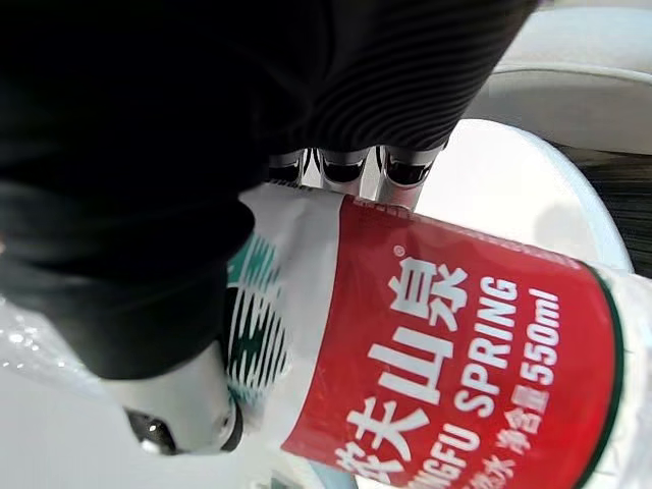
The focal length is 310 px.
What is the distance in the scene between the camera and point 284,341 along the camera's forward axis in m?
0.084

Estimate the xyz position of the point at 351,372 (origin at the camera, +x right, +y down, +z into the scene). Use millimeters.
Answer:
(9, 31, 83)

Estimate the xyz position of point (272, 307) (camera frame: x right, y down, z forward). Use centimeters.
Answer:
(-1.2, 1.4, 8.5)

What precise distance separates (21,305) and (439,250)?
3.75 inches

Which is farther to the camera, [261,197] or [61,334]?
[261,197]

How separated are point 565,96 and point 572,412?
348 mm

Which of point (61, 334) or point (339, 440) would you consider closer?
point (61, 334)

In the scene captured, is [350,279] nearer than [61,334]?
No

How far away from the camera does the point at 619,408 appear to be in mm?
80

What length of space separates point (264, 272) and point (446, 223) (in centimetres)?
6.1

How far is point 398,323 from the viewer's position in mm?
84

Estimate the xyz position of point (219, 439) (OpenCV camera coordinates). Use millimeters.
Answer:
(-26, 48, 81)

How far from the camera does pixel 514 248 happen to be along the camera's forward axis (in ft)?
0.318

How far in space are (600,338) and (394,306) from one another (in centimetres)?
5.7

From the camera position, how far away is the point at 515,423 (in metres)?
0.080

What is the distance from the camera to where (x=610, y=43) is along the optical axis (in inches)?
10.51

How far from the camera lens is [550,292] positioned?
0.290ft

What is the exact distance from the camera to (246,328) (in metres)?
0.084

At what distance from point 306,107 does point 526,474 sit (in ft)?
0.348

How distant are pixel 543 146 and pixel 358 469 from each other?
0.300 meters

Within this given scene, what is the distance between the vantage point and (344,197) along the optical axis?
10.1cm
